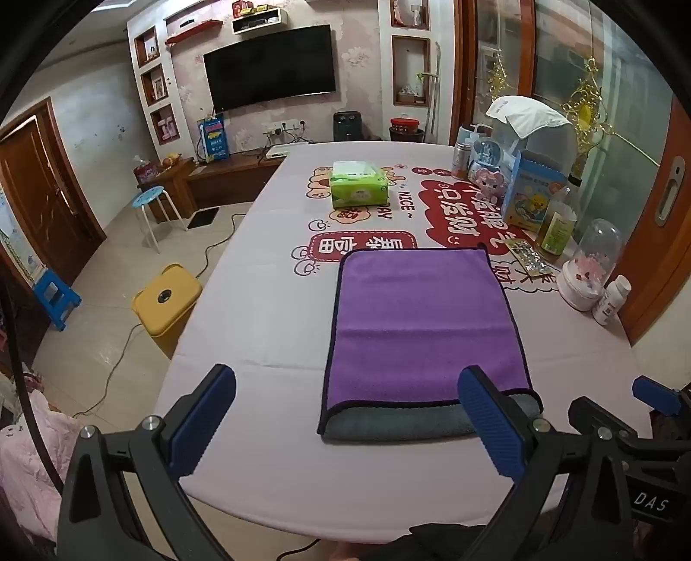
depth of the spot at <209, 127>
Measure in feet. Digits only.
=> 6.3
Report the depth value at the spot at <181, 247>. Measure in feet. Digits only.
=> 6.1
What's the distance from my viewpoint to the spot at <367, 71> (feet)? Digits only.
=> 5.2
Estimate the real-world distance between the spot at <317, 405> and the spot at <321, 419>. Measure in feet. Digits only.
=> 0.1
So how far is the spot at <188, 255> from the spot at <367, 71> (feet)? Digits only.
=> 6.7
